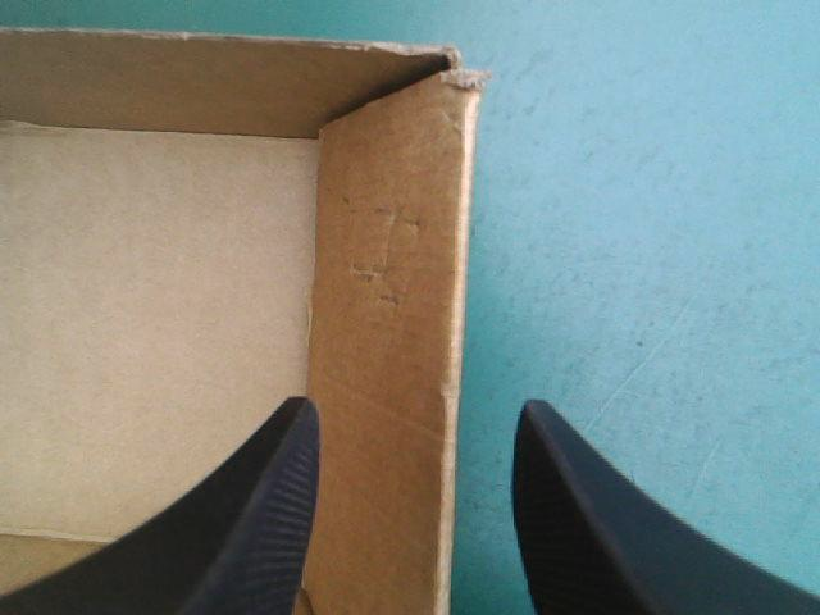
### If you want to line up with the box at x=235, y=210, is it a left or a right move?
left

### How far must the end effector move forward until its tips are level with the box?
about 139 mm

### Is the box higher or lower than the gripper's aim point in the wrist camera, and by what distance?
up 10 mm

